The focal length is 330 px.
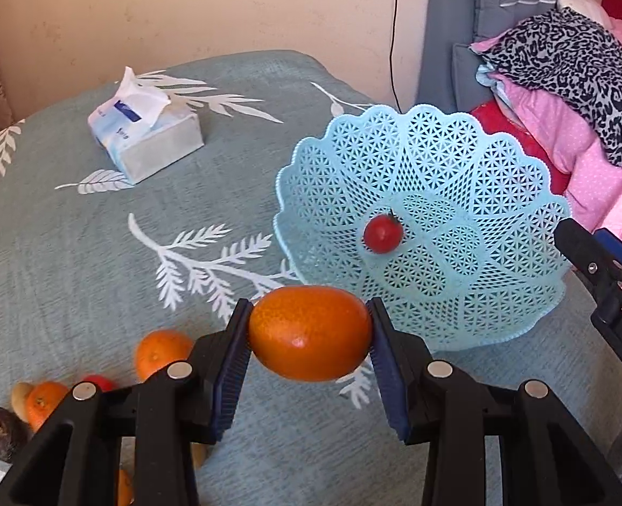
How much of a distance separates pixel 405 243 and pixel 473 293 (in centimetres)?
6.5

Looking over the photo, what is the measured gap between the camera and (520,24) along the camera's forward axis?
0.984 metres

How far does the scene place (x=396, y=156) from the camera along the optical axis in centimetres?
27.7

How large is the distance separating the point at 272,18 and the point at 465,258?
109.3 cm

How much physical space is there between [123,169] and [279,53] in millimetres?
335

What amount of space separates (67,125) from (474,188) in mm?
498

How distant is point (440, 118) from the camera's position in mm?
259

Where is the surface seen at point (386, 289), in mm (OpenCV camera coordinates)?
(53, 26, 227)

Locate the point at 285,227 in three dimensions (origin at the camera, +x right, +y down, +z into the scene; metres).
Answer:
(-0.016, -0.016, 0.206)

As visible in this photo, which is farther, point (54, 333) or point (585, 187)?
point (585, 187)

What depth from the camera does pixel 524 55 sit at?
3.191 feet

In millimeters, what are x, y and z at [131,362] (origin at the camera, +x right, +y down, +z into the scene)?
(-117, 74, 187)

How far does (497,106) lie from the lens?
1140 mm

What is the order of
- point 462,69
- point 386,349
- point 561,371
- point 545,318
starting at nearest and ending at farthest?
point 386,349 < point 561,371 < point 545,318 < point 462,69

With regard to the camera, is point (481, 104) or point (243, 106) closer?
point (243, 106)

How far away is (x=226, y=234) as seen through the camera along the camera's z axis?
0.257m

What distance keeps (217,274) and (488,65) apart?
1382 millimetres

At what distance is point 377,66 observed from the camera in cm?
125.5

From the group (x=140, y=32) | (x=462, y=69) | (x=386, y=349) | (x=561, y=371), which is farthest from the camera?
(x=462, y=69)

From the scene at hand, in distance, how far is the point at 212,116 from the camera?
366 mm

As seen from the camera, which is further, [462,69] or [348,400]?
[462,69]

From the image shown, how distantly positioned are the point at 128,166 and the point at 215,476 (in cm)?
26.6

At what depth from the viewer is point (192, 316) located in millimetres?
211
